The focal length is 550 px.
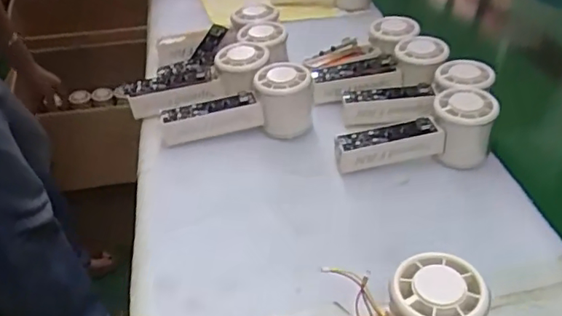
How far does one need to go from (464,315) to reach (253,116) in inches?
11.50

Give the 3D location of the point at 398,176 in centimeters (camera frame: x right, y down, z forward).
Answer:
(11.0, 1.7, 51.2)

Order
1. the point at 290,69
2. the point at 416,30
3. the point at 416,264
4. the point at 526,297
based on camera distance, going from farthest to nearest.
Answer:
1. the point at 416,30
2. the point at 290,69
3. the point at 526,297
4. the point at 416,264

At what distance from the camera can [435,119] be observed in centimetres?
51.6

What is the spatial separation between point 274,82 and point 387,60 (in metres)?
0.145

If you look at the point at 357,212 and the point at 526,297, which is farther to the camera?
the point at 357,212

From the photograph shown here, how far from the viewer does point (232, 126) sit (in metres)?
0.543

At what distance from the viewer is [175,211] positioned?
470 millimetres

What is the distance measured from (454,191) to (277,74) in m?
0.202

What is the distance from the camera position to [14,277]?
95.7 centimetres

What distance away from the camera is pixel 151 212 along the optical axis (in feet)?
1.524

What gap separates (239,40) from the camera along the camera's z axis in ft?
2.011

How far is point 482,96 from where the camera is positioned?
51.6 cm

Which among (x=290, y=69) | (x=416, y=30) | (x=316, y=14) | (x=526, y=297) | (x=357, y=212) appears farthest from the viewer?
(x=316, y=14)

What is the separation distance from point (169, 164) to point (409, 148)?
0.748 feet

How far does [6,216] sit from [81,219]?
465 mm

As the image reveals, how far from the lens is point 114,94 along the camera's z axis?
4.895ft

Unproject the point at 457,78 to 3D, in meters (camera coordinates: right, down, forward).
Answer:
(0.178, -0.080, 0.552)

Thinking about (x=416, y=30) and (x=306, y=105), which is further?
(x=416, y=30)

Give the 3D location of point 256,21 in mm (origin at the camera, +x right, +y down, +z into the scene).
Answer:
(-29, -160, 642)

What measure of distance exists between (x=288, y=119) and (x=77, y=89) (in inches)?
42.96

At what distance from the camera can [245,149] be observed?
543 mm

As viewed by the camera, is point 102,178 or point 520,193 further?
point 102,178
